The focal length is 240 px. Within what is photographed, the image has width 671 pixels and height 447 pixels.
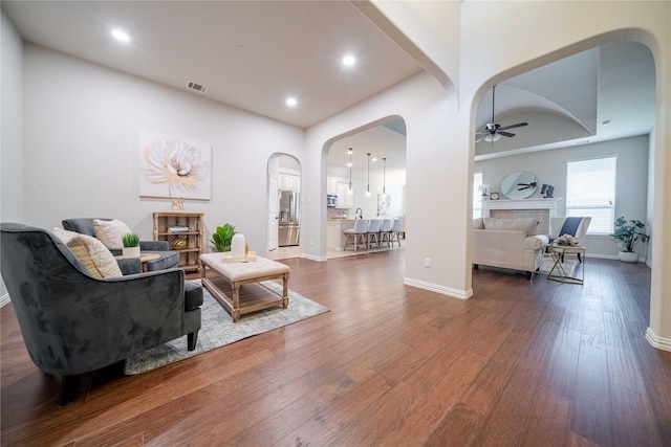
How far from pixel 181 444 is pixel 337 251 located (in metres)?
5.74

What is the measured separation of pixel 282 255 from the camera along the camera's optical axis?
597 centimetres

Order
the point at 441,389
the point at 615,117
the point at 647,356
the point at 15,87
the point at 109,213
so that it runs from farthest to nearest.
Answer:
the point at 615,117
the point at 109,213
the point at 15,87
the point at 647,356
the point at 441,389

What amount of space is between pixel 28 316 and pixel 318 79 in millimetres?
3776

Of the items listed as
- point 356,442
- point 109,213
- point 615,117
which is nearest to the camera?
point 356,442

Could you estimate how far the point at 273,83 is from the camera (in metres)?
3.76

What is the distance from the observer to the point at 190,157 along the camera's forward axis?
4133 mm

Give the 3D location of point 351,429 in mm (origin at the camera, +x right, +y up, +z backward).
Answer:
(75, -958, -1125)

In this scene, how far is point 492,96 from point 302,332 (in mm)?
6321

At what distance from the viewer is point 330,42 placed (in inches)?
112

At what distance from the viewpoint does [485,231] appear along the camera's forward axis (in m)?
4.26

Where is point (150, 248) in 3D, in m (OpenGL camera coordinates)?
(-2.51, -0.34, -3.29)

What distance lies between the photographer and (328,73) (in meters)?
3.47

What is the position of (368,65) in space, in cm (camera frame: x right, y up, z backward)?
(44, 212, -324)

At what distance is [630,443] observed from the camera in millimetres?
1065

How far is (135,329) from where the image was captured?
1417 millimetres

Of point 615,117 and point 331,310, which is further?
point 615,117

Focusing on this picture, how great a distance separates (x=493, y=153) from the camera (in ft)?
22.6

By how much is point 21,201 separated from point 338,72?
4.23m

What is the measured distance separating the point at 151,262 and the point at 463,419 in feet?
9.96

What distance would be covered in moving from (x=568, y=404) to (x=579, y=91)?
215 inches

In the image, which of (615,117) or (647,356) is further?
(615,117)
